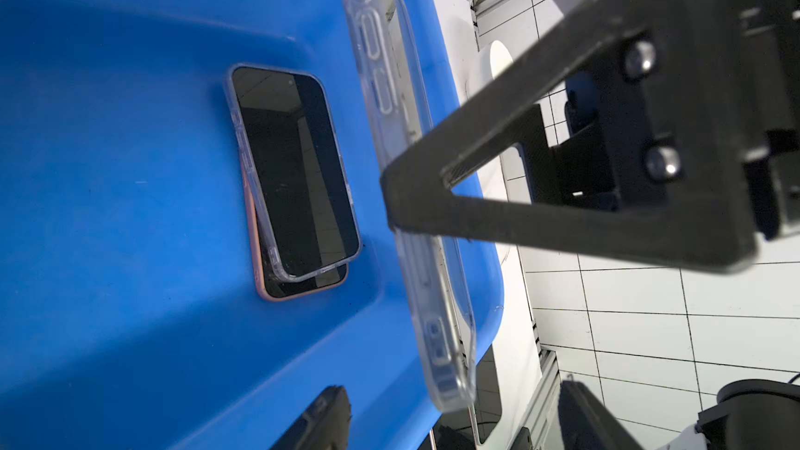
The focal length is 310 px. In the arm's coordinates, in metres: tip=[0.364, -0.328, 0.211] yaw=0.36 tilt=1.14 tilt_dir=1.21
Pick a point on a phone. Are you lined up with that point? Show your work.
Phone: pixel (289, 149)
Going straight down, the gripper lands at: (204, 353)
Offset right in the picture ≈ 0.020 m
Offset up in the picture ≈ 0.133 m
Picture right, in the arm's axes = (cos(yaw), sin(yaw)) = (cos(0.36), sin(0.36)) = (0.936, 0.352)
Picture up, in the arm's axes = (-sin(yaw), cos(yaw)) = (-0.352, 0.936)
Move = offset right × picture right + offset up × picture up = 0.020 × (0.936, 0.352) + 0.133 × (-0.352, 0.936) = (-0.028, 0.132) m
New position = tip + move = (0.364, -0.328) + (-0.028, 0.132) = (0.336, -0.196) m
Distance to move = √((-0.028)² + 0.132²) = 0.135 m
Lined up (within 0.02 m)? 0.135 ≥ 0.02, so no
